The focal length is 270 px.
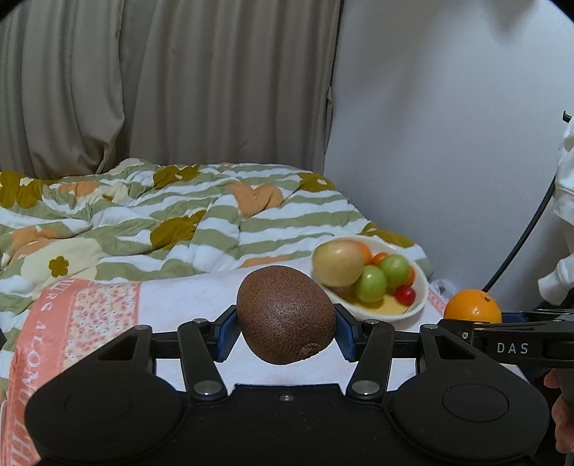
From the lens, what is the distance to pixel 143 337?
8.7 cm

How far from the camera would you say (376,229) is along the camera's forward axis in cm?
78.8

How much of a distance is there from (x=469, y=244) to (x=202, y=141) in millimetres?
1346

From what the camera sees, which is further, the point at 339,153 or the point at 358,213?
the point at 339,153

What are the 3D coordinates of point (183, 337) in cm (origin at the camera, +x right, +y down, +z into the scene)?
(-3.9, 3.3, 9.2)

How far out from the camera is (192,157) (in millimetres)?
1364

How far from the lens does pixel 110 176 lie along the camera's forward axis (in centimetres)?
99.7

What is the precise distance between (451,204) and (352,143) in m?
0.619

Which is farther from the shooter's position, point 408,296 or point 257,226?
point 257,226

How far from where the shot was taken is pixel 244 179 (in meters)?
1.182

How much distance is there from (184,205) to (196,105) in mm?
663

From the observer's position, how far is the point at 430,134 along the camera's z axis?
2.646 feet

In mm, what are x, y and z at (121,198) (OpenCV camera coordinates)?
(-652, -203, 899)

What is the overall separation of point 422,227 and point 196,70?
127.0 centimetres

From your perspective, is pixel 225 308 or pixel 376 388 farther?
pixel 225 308

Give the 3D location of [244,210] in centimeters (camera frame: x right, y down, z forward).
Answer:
(-14.8, -13.5, 91.6)

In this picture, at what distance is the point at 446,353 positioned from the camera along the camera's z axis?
84 millimetres

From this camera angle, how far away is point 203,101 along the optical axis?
1.191 metres

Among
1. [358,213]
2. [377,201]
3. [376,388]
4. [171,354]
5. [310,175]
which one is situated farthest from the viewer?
[310,175]

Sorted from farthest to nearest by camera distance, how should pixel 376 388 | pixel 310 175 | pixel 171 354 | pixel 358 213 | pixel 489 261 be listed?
1. pixel 310 175
2. pixel 358 213
3. pixel 489 261
4. pixel 171 354
5. pixel 376 388

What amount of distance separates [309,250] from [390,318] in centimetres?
41.6

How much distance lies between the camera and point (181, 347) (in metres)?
0.084

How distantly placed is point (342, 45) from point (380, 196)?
0.861 metres
